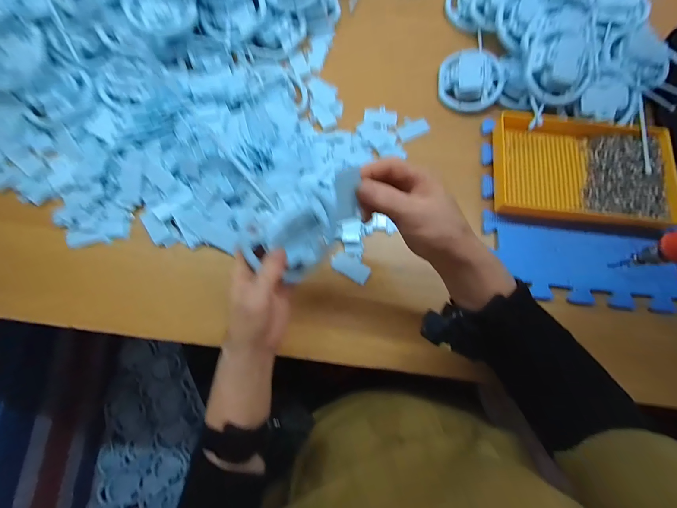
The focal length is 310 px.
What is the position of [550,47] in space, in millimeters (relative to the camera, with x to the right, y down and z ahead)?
(300, -291, 442)

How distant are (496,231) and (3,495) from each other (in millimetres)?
1201

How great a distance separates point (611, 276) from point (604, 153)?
187 millimetres

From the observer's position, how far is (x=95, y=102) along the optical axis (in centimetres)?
47.4

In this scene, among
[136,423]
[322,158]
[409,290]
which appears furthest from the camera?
[136,423]

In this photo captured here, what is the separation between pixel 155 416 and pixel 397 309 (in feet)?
3.281

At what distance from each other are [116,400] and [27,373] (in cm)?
32.1

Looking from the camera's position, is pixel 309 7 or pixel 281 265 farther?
pixel 309 7

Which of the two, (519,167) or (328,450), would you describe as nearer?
(328,450)

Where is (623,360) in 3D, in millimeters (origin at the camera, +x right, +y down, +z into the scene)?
(381, 143, 417)

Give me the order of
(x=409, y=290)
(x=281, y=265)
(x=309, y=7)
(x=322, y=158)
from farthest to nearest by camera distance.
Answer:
(x=309, y=7) > (x=322, y=158) > (x=409, y=290) > (x=281, y=265)

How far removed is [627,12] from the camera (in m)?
0.513

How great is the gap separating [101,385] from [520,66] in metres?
1.365

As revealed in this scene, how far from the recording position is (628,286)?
0.433 metres

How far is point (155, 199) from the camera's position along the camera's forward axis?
0.446 meters

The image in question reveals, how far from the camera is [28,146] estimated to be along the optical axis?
0.469m

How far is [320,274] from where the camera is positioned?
1.395 feet

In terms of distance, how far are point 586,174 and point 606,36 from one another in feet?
0.810

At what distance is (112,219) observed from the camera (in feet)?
1.442

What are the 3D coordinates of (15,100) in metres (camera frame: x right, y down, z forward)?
(-0.496, -0.235, 0.481)

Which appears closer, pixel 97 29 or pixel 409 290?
pixel 409 290

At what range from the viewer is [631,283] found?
17.05 inches

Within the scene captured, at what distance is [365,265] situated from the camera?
0.436m
